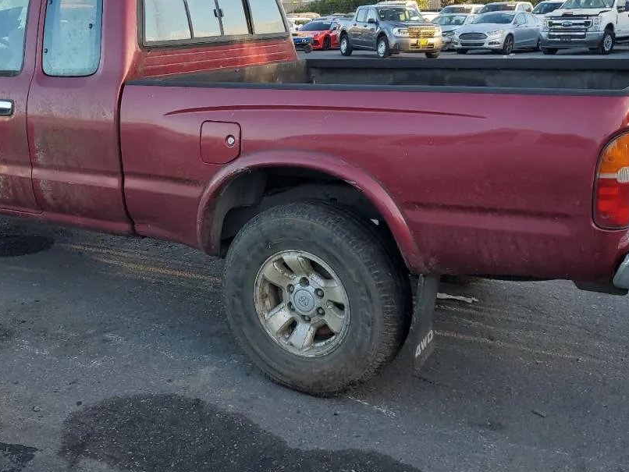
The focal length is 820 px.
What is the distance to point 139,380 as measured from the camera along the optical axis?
3.90 m

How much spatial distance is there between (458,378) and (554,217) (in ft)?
3.81

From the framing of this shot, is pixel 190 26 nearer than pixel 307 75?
Yes

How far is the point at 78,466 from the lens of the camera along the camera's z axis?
3178 mm

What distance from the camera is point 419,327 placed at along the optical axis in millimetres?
3480

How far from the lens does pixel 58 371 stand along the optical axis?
3.98 metres

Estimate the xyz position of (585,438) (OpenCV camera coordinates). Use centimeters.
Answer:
(110, 82, 345)

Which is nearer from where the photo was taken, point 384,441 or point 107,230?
point 384,441

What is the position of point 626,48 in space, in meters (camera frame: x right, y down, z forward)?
(11.09, -6.70, 29.82)

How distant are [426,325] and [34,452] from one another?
1.69 meters

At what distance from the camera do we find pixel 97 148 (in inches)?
162

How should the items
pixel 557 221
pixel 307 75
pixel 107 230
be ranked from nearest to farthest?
pixel 557 221 → pixel 107 230 → pixel 307 75

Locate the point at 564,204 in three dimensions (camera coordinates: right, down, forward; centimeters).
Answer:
(91, -12, 307)

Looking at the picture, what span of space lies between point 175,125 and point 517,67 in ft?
6.63

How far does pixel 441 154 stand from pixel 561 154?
444 mm

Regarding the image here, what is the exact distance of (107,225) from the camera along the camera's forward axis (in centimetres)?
434

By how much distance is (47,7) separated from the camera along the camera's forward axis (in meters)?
4.34

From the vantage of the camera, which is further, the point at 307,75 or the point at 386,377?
the point at 307,75

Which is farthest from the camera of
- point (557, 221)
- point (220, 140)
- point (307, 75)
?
point (307, 75)

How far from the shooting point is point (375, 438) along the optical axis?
342 cm

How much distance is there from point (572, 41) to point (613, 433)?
25.1m

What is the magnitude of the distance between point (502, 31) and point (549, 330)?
2358cm

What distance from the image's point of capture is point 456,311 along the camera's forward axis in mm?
4745
